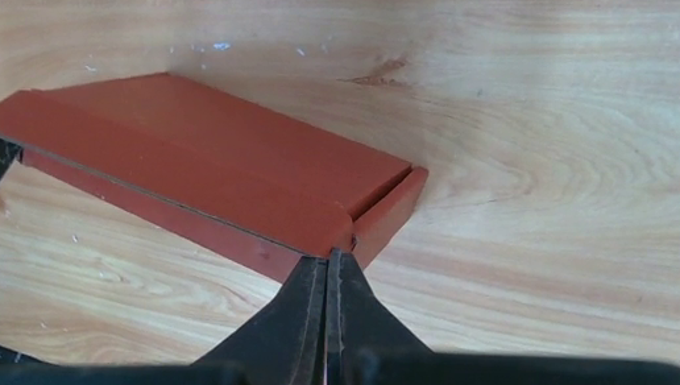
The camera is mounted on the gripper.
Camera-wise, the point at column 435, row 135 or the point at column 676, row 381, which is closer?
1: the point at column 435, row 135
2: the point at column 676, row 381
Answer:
2
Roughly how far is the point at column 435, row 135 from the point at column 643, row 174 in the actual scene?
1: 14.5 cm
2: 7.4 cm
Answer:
2
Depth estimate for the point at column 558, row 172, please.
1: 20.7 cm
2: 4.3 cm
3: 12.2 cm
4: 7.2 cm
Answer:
1
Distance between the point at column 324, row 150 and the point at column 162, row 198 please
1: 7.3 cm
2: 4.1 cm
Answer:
1
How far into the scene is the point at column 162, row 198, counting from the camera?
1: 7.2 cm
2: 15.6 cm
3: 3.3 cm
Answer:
2
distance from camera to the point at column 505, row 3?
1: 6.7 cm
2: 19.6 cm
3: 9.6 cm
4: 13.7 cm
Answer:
2
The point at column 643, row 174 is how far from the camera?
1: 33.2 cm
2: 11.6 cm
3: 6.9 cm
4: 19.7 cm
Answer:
4
